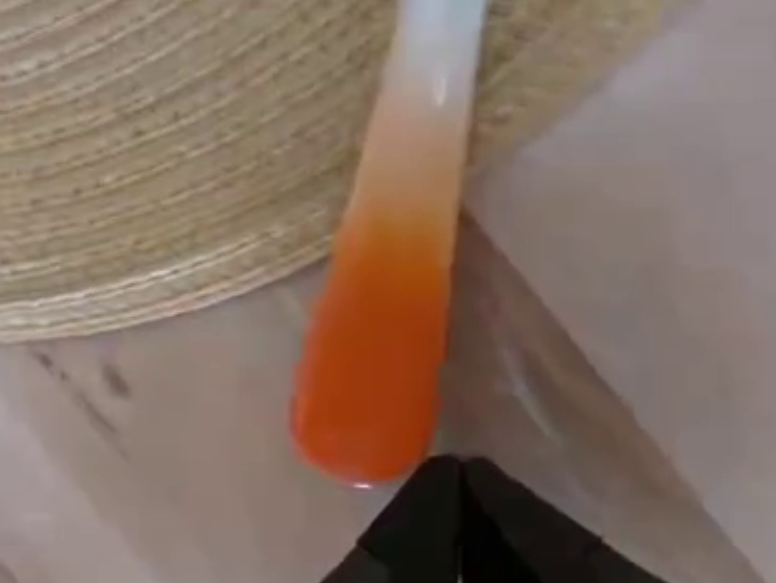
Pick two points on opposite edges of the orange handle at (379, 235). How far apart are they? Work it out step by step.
Actual size ≈ 1.5 cm
Edges: (338, 230), (453, 245)
Size in the image = √((453 - 338)² + (245 - 230)²) = 116 px
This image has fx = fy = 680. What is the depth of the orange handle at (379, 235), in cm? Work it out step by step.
Depth = focal length · actual size / size in the image = 680 · 1.5 / 116 = 8.8 cm
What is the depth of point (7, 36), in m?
0.094
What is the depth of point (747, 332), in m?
0.084
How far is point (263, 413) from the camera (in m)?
0.101
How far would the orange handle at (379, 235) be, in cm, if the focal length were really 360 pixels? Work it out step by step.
Depth = focal length · actual size / size in the image = 360 · 1.5 / 116 = 4.7 cm
